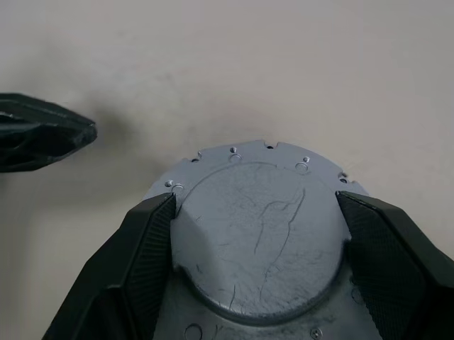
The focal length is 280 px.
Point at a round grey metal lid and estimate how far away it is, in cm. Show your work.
Location: (260, 230)
Endpoints: (148, 192), (341, 260)
Span in pixels = √((341 − 148)² + (260 − 192)²) = 205 px
Physical span ≈ 6.8 cm
Depth = focal length × physical span / span in pixels = 280 × 6.8 / 205 = 9.3 cm
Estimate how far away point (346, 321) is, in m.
0.075
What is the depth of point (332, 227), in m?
0.088
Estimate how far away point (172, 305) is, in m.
0.078
